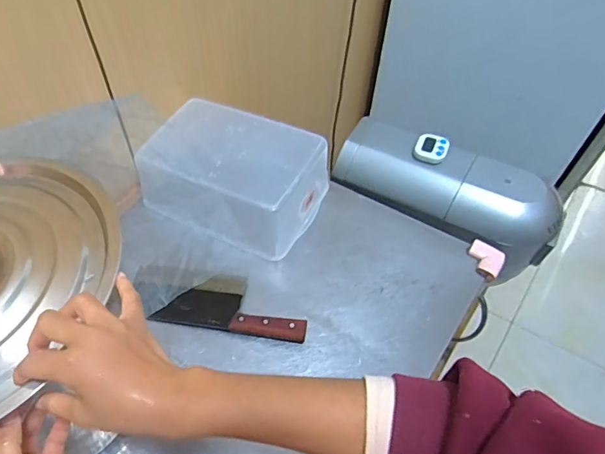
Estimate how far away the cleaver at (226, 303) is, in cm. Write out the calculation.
Opposite edges: (151, 314), (305, 337)
Physical size ≈ 24.9 cm
Size in the image = √((305 - 151)² + (337 - 314)²) = 156 px
Focal length ≈ 450 px
Distance = focal length × physical size / size in the image = 450 × 24.9 / 156 = 71.8 cm
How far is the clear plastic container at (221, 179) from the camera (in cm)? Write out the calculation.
Opposite edges: (151, 135), (318, 211)
Physical size ≈ 33.1 cm
Size in the image = √((318 - 151)² + (211 - 135)²) = 183 px
Distance = focal length × physical size / size in the image = 450 × 33.1 / 183 = 81.4 cm
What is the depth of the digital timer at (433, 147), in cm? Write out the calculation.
Opposite edges: (415, 144), (447, 154)
Physical size ≈ 6.9 cm
Size in the image = √((447 - 415)² + (154 - 144)²) = 34 px
Distance = focal length × physical size / size in the image = 450 × 6.9 / 34 = 91.3 cm
